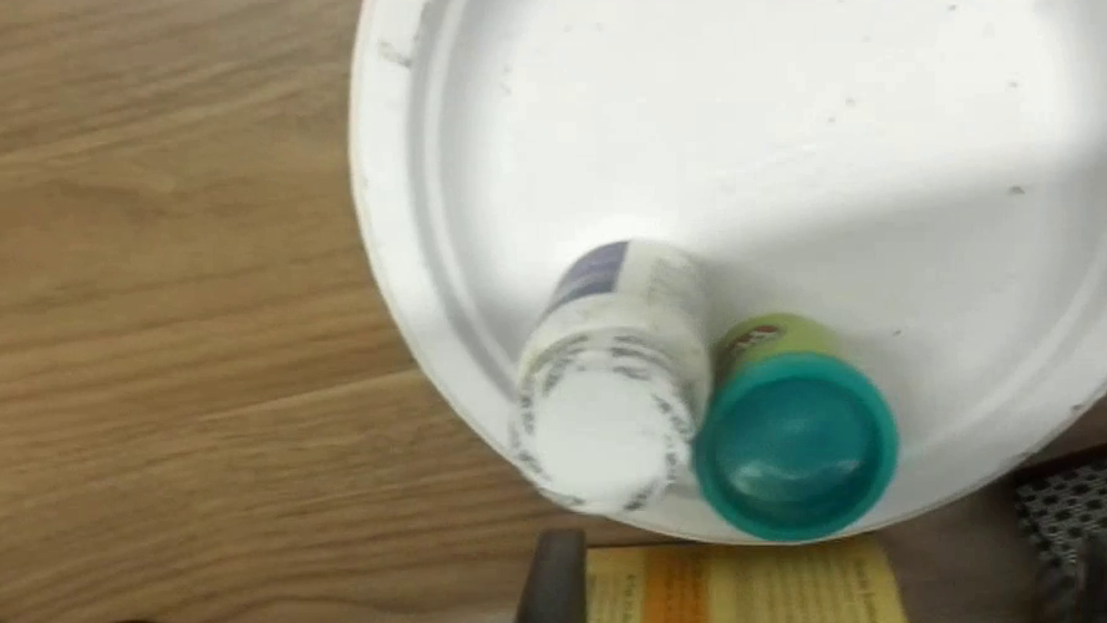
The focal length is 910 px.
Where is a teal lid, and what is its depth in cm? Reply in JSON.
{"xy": [797, 445], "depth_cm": 22.9}
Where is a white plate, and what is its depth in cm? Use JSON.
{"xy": [924, 155], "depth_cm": 24.6}
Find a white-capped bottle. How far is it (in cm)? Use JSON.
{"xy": [614, 364], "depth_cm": 18.7}
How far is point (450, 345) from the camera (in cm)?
25.3
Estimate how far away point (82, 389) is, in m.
0.288
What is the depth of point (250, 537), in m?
0.311
